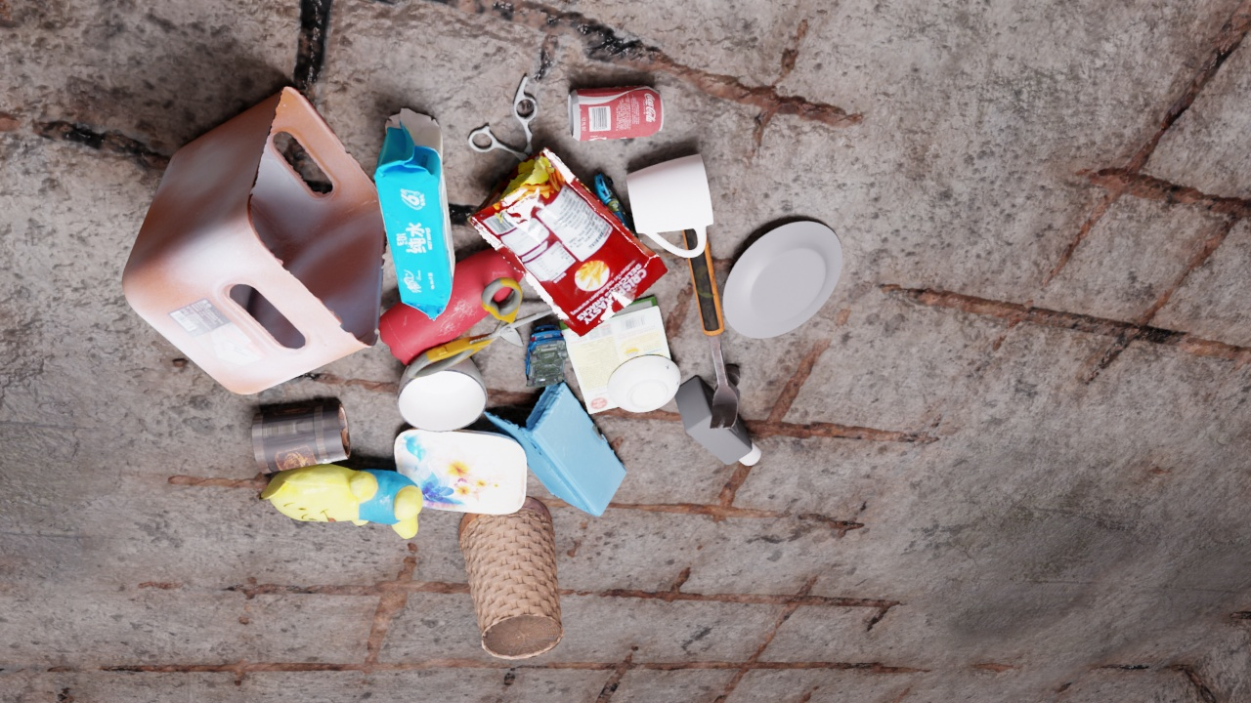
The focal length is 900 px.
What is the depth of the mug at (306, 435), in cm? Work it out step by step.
Endpoints: (251, 443), (348, 427)
True span ≈ 13.1 cm
Span in the image = √((348 - 251)² + (443 - 427)²) = 98 px
Distance from the camera = focal length × true span / span in the image = 900 × 13.1 / 98 = 120.3 cm
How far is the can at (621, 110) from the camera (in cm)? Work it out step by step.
Endpoints: (569, 115), (662, 111)
True span ≈ 10.0 cm
Span in the image = √((662 - 569)² + (115 - 111)²) = 93 px
Distance from the camera = focal length × true span / span in the image = 900 × 10.0 / 93 = 96.8 cm
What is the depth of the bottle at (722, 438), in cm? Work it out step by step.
Endpoints: (680, 385), (754, 462)
True span ≈ 15.9 cm
Span in the image = √((754 - 680)² + (462 - 385)²) = 107 px
Distance from the camera = focal length × true span / span in the image = 900 × 15.9 / 107 = 133.7 cm
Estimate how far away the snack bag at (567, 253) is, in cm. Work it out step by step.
Endpoints: (502, 182), (627, 306)
True span ≈ 19.9 cm
Span in the image = √((627 - 502)² + (306 - 182)²) = 176 px
Distance from the camera = focal length × true span / span in the image = 900 × 19.9 / 176 = 101.8 cm
